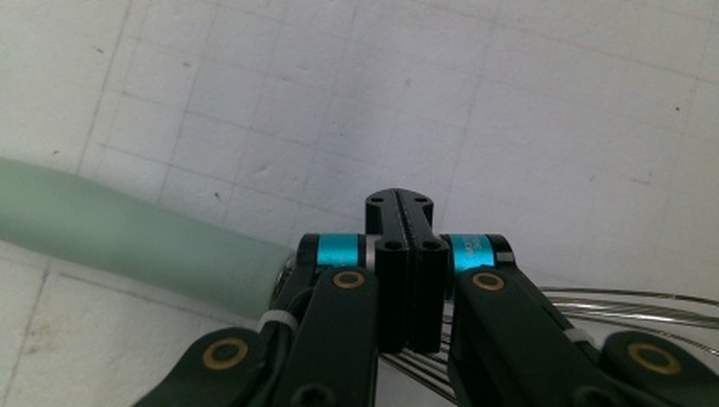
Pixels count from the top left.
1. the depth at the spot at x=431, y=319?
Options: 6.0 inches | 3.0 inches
3.0 inches
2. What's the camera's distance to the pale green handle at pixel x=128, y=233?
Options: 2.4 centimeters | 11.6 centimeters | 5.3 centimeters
11.6 centimeters
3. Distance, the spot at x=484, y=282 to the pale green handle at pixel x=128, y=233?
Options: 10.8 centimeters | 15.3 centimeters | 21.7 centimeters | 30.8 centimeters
10.8 centimeters
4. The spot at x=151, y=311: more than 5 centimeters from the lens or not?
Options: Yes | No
Yes
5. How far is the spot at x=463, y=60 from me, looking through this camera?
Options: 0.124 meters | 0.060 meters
0.124 meters
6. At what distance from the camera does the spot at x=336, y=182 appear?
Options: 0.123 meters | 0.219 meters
0.123 meters
